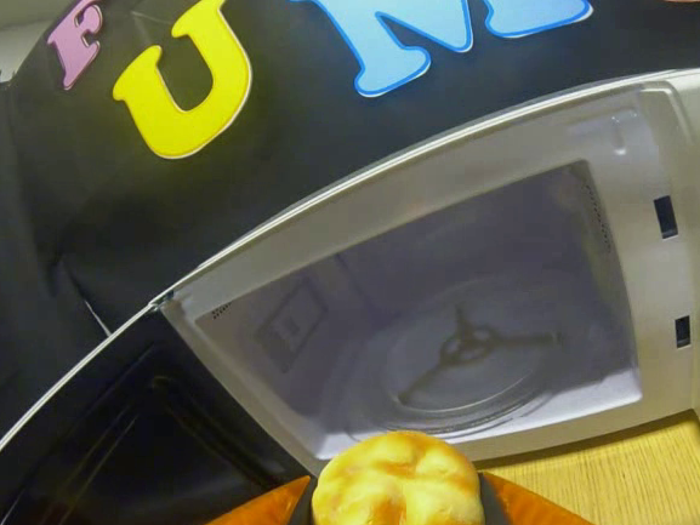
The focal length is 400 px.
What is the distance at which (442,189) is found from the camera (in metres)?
0.159

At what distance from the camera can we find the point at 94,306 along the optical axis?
0.835 m

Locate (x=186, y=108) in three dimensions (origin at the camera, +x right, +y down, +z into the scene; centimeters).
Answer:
(-28.9, -31.8, 60.9)

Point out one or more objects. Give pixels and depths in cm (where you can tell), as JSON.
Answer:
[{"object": "round glass plate", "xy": [460, 360]}, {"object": "bread roll", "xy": [398, 519], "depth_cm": 9.4}]

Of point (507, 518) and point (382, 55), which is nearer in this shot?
point (507, 518)

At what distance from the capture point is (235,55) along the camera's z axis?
547mm

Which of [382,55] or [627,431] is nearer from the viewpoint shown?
[627,431]

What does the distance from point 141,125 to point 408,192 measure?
69.9 cm

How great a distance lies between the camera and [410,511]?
0.096 metres

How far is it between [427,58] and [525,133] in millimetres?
417

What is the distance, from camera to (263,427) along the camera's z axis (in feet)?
0.841

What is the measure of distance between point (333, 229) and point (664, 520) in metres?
0.257

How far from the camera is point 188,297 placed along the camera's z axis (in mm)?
218

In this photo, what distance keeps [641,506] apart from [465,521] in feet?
0.514

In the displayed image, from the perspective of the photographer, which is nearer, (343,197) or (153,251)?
(343,197)

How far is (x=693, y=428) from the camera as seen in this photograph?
162mm

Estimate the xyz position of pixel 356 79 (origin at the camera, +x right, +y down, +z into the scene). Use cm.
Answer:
(0.0, -30.4, 51.6)

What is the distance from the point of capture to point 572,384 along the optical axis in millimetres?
220
